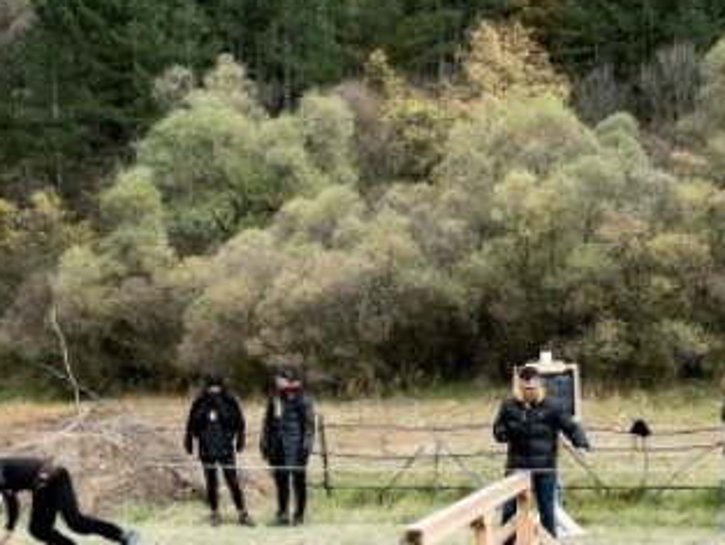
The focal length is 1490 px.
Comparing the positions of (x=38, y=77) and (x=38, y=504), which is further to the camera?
(x=38, y=77)

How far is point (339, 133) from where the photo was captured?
199 ft

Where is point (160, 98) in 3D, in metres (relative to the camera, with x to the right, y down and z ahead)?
(-9.19, -7.91, 68.38)

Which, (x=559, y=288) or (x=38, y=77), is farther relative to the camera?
(x=38, y=77)

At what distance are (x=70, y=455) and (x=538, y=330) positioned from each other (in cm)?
2428

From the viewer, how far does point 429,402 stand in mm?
43640

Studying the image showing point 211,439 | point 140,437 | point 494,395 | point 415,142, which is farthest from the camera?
point 415,142

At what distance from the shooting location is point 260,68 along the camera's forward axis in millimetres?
76183

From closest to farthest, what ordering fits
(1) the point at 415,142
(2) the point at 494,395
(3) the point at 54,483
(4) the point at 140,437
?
(3) the point at 54,483 → (4) the point at 140,437 → (2) the point at 494,395 → (1) the point at 415,142

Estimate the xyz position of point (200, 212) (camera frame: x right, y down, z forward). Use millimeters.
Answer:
(-6258, -2316, 57667)

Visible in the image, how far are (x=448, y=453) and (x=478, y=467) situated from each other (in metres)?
0.53

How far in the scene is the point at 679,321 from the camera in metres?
43.5

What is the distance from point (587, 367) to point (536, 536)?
30539 mm

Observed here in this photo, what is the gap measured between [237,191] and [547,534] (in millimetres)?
44898

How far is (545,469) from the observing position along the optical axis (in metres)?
15.7

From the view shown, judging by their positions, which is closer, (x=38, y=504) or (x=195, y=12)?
(x=38, y=504)

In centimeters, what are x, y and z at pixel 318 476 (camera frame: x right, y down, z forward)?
(-72, 336, 2440)

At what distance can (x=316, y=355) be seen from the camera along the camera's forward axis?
155ft

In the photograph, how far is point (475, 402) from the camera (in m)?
42.8

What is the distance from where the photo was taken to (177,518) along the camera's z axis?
21458 mm

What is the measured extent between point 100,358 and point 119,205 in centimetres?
581

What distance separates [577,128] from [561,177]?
441 cm

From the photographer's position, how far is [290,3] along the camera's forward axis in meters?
74.8
